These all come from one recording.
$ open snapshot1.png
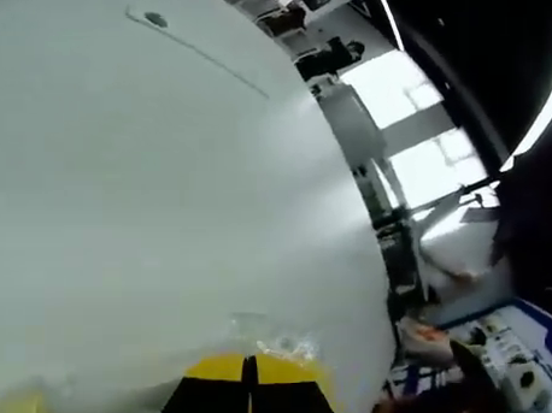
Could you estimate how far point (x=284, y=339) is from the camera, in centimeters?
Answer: 19.9
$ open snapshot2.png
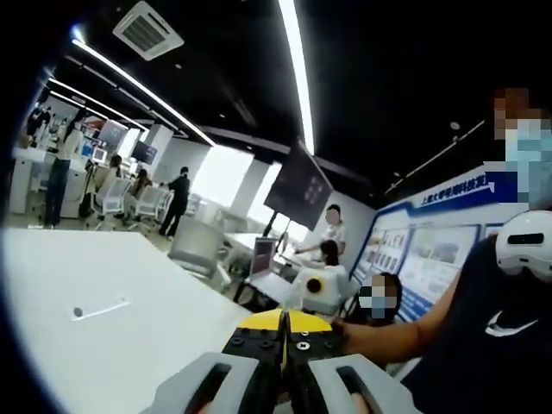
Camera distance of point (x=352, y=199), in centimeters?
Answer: 446.9
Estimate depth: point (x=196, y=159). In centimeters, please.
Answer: 509.2
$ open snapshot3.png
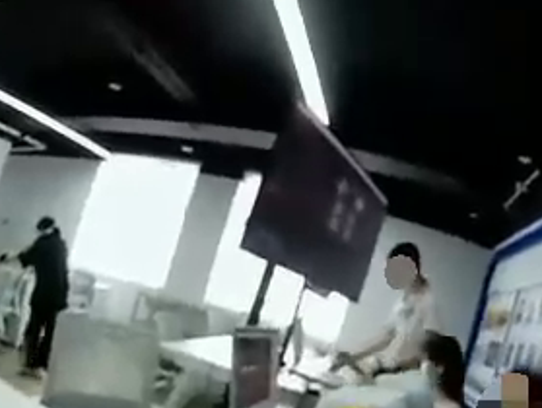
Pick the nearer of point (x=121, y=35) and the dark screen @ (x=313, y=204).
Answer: dark screen @ (x=313, y=204)
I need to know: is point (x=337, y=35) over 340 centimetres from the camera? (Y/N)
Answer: N
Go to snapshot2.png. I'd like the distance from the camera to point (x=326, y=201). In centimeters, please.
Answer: 128.3
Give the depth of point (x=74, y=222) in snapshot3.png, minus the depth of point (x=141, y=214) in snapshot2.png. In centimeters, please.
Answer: 304.7
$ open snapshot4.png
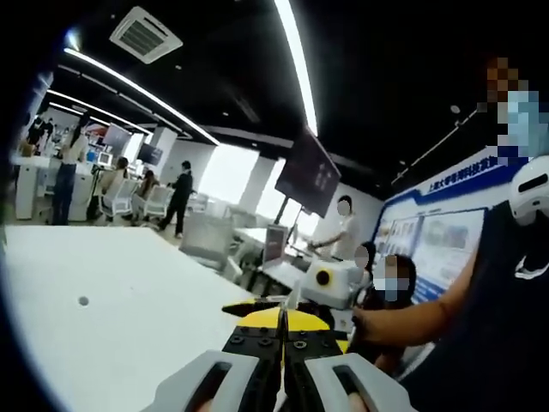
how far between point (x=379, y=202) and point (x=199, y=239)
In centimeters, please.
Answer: 425.3
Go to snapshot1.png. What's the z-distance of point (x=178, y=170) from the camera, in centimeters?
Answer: 18.2
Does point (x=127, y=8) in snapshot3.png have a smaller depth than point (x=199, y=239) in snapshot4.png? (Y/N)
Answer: N
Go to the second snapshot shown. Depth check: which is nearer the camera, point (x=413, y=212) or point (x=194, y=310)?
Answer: point (x=194, y=310)
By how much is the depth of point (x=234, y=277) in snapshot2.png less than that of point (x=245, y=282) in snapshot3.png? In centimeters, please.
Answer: 239.1
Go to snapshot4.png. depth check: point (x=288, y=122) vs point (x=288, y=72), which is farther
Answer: point (x=288, y=122)
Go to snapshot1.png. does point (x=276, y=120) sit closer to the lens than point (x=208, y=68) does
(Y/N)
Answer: N
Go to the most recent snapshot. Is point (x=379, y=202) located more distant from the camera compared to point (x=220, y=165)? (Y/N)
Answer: N
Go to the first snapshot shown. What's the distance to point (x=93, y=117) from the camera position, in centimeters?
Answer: 13.3
